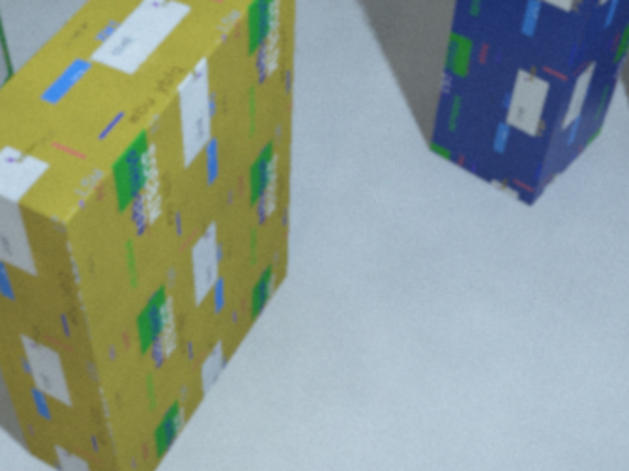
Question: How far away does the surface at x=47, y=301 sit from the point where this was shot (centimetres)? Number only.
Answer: 37.6

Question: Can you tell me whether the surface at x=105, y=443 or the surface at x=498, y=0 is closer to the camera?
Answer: surface at x=105, y=443

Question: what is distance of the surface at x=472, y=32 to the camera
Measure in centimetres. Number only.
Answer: 56.4

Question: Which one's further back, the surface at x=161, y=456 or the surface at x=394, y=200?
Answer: surface at x=394, y=200

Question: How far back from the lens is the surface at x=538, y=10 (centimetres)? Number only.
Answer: 52.9

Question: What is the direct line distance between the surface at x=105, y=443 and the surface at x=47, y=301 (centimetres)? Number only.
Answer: 9.6

